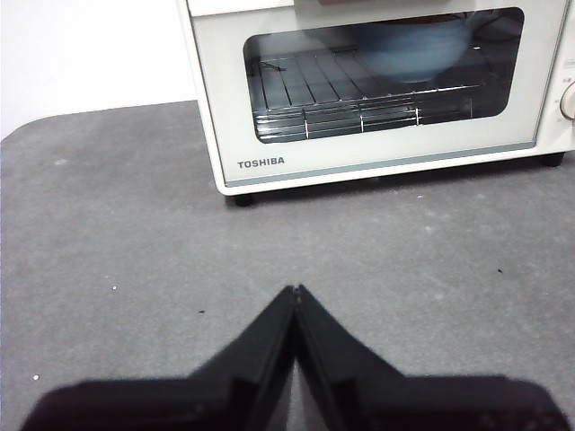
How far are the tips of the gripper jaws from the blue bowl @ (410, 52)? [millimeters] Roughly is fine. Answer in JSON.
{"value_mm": 275}
